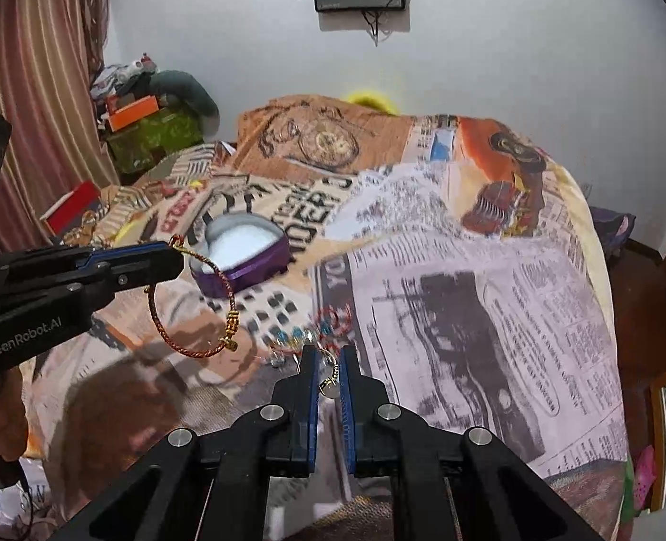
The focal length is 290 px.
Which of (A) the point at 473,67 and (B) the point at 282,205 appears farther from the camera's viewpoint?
(A) the point at 473,67

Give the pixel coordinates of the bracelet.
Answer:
[191,320]

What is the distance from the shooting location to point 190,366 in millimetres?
172

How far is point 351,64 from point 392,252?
1328mm

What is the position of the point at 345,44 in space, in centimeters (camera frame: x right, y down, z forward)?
(7.0, -106.8, 108.1)

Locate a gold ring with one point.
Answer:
[329,379]

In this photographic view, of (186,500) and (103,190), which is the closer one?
(186,500)

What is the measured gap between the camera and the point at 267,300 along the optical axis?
21.8 centimetres

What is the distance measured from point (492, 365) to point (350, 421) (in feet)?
0.509

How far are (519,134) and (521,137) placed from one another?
0.024 metres

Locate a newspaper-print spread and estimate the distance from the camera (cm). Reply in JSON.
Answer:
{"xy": [475, 278], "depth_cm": 24.3}

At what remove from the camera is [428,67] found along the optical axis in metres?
1.053

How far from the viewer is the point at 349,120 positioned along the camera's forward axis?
0.653 meters

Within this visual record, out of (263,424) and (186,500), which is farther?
(263,424)

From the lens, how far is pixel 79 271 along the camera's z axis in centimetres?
9.4

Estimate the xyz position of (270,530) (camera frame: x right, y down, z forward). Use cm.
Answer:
(-2.5, 10.8, 8.4)

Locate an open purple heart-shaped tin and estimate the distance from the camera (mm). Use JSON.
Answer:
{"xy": [244, 249], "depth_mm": 290}

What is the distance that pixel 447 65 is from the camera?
1.015 metres

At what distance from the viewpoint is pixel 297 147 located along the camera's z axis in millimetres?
574

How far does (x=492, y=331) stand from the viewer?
207 millimetres

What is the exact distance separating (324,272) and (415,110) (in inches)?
52.08
